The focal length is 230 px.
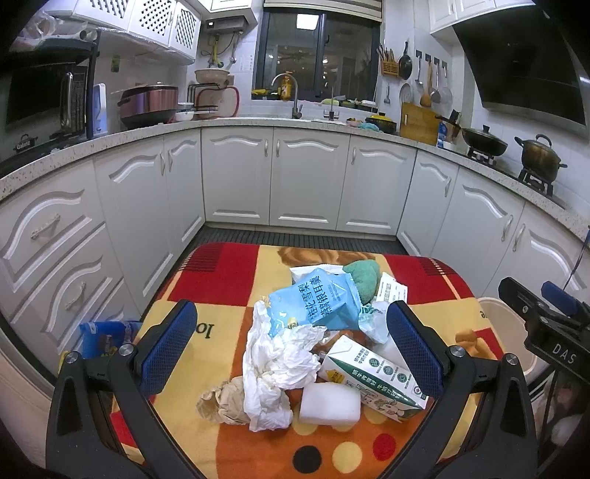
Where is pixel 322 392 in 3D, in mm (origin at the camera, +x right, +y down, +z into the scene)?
(29, 147, 183)

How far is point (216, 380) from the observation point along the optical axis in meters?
0.213

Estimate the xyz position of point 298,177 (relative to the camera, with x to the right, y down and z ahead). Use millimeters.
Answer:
(40, -396, 1367)

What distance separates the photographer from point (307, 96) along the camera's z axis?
65.38 inches

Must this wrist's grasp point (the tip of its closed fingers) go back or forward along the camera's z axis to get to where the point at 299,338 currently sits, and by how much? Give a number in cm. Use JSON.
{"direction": "forward", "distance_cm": 7.9}

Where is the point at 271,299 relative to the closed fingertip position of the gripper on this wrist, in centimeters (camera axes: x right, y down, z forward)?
(-2.3, 3.3, 12.8)

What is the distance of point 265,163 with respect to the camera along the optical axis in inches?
52.18

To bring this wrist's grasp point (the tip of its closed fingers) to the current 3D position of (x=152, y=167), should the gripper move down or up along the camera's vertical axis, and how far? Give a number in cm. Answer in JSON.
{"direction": "up", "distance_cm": 34.0}

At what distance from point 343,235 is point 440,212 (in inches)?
28.04

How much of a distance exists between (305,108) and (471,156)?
49.16 inches

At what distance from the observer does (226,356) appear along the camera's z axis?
243mm

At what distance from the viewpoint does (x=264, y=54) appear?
1465 mm

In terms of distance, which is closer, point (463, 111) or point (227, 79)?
point (463, 111)

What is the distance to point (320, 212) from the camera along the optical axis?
1.495 meters

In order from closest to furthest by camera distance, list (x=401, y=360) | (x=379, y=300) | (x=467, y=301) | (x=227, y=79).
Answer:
(x=401, y=360) → (x=379, y=300) → (x=467, y=301) → (x=227, y=79)

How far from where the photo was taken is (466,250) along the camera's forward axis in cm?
80.0

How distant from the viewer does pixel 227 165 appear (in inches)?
52.31

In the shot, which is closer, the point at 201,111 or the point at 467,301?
the point at 467,301

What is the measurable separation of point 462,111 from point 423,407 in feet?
6.274

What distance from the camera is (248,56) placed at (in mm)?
1373

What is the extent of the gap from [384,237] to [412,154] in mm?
634

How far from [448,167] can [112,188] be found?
4.772 ft

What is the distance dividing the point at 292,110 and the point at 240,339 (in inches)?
67.64

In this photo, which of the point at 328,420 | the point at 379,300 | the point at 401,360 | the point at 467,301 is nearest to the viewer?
the point at 328,420

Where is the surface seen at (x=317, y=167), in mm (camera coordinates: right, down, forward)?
(154, -449, 1336)

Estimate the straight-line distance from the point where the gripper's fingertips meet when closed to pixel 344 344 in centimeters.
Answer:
12.2

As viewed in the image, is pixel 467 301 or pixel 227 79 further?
pixel 227 79
